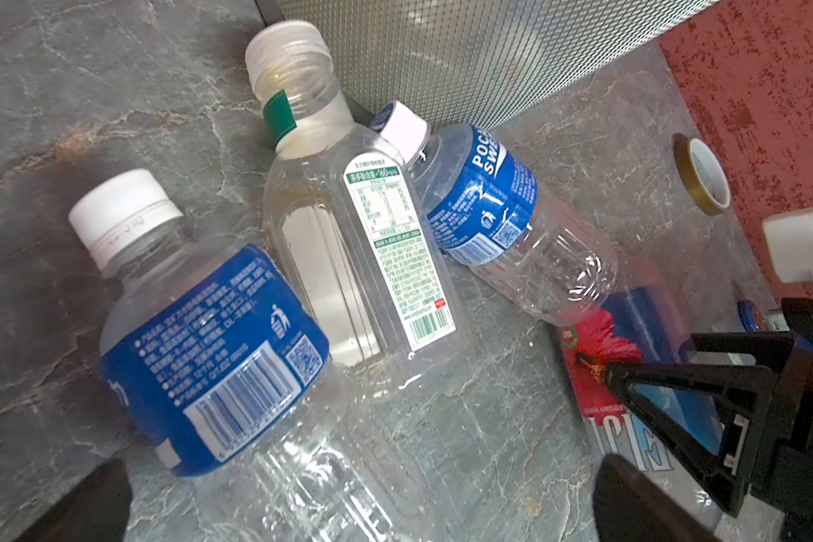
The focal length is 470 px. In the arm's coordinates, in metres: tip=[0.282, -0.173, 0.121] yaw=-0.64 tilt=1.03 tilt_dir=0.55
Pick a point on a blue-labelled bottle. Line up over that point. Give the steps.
Blue-labelled bottle: at (252, 420)
Where the gripper would land: (250, 482)
Error right in the picture ≈ -0.004 m
Error up in the picture ≈ 0.015 m
Picture right, in the arm's axes = (cos(yaw), sin(yaw)) = (cos(-0.64), sin(-0.64)) = (0.802, -0.597)
Picture up, in the arm's axes = (-sin(yaw), cos(yaw)) = (0.597, 0.802)
Move = error right × picture right + error up × picture up = -0.004 × (0.802, -0.597) + 0.015 × (0.597, 0.802) = (0.006, 0.014) m
New position = tip + move = (0.282, -0.173) + (0.006, 0.014) = (0.288, -0.159) m
Length of the move = √(0.006² + 0.014²) = 0.015 m
Lined up before moving (within 0.02 m)? 0.015 < 0.02, so yes
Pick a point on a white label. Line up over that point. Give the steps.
White label: at (378, 187)
Where the gripper would land: (250, 482)
Error right in the picture ≈ 0.042 m
Error up in the picture ≈ 0.101 m
Picture right, in the arm's axes = (cos(yaw), sin(yaw)) = (cos(-0.64), sin(-0.64)) = (0.802, -0.597)
Picture up, in the arm's axes = (-sin(yaw), cos(yaw)) = (0.597, 0.802)
Move = error right × picture right + error up × picture up = 0.042 × (0.802, -0.597) + 0.101 × (0.597, 0.802) = (0.094, 0.056) m
New position = tip + move = (0.282, -0.173) + (0.094, 0.056) = (0.376, -0.117) m
Length of the move = √(0.094² + 0.056²) = 0.109 m
Lined up before moving (within 0.02 m)? 0.109 ≥ 0.02, so no
